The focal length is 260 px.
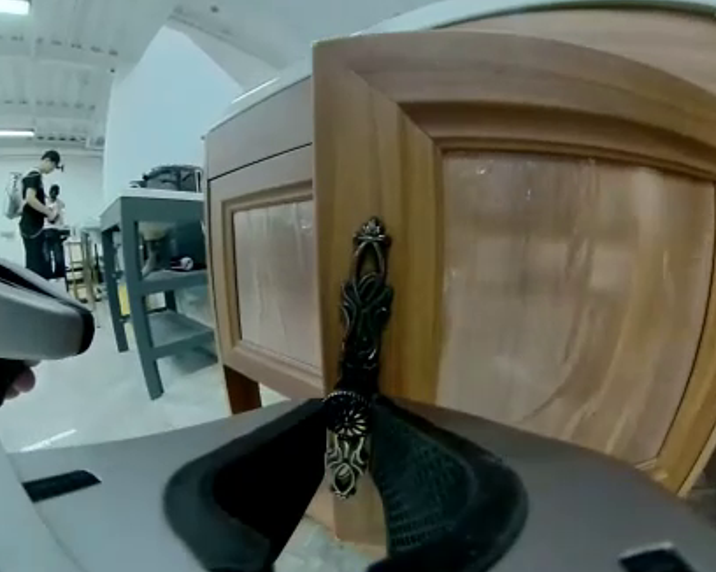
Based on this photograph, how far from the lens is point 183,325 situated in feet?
3.610

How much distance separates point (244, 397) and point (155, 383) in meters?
0.715

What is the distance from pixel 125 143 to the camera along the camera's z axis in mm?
2022

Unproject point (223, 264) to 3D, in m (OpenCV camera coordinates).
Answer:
(-0.188, -0.029, 0.346)

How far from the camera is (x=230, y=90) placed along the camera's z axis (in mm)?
3404

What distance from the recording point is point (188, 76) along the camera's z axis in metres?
2.662

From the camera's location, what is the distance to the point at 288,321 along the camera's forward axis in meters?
0.297

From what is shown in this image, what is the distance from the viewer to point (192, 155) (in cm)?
295.5

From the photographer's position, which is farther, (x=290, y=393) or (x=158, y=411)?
(x=158, y=411)

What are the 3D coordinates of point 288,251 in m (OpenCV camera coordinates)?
(-0.075, -0.037, 0.279)

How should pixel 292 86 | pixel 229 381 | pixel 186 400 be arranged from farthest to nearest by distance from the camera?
1. pixel 186 400
2. pixel 229 381
3. pixel 292 86

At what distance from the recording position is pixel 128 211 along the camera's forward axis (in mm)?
703

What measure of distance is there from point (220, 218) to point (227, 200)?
2.8 cm

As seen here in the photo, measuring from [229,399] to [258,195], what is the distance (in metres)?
0.342

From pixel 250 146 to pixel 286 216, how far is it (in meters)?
0.108

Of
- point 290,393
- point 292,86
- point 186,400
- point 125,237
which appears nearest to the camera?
point 292,86

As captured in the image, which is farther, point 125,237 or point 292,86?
point 125,237

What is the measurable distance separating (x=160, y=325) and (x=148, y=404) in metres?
0.412

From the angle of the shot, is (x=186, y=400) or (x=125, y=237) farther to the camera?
(x=186, y=400)

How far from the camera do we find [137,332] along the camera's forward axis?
77.1cm

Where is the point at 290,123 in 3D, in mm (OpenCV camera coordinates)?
(-70, -168, 241)

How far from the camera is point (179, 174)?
2066 millimetres

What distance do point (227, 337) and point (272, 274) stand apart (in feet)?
0.499
